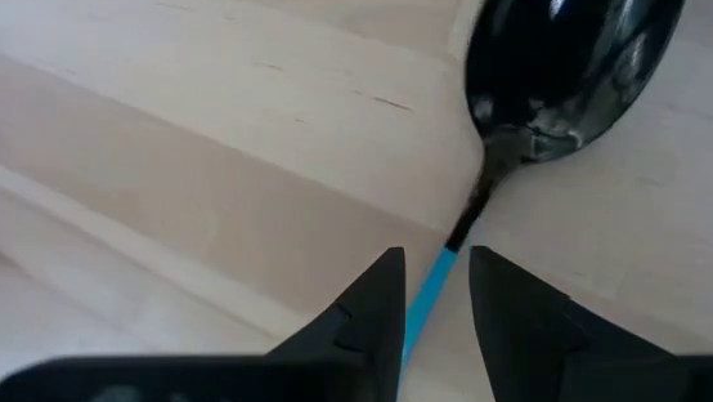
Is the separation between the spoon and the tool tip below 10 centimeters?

Yes.

